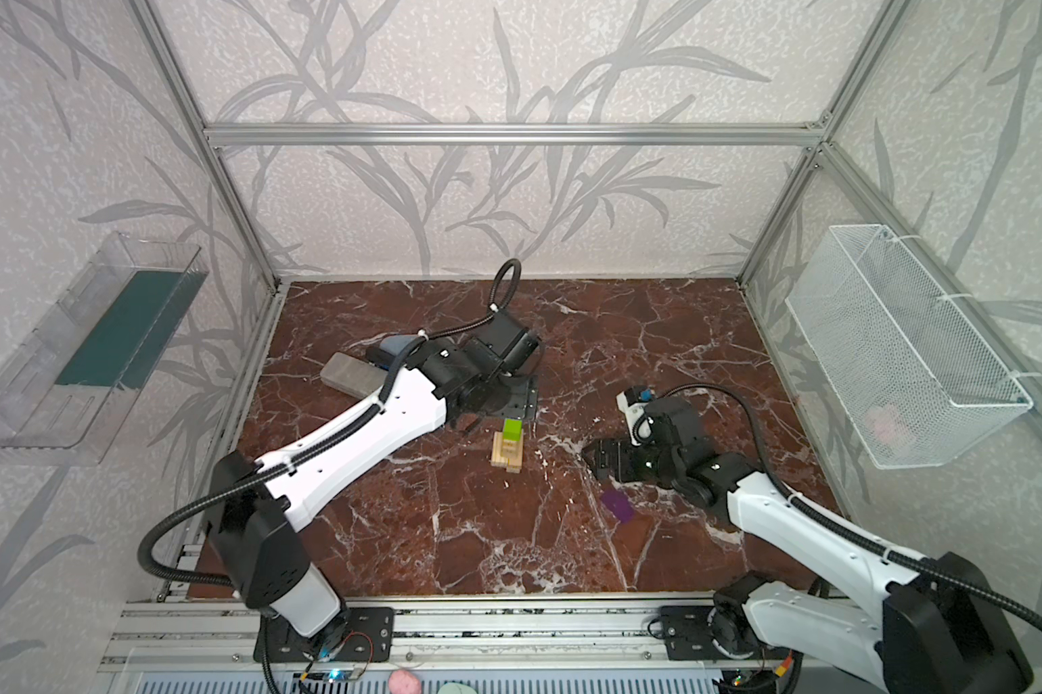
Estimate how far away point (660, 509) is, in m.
0.882
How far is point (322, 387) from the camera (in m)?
1.038
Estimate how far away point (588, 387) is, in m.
1.043
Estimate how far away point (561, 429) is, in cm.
98.0
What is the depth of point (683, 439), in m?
0.662
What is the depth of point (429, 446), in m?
0.964
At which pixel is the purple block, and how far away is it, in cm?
(616, 500), 88.6 cm
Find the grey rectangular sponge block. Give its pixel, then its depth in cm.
(352, 375), 102.3 cm
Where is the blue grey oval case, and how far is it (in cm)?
(394, 344), 107.5 cm
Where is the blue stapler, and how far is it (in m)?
(380, 357), 1.046 m
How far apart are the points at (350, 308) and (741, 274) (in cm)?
98.3
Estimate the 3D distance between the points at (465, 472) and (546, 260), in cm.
57.3
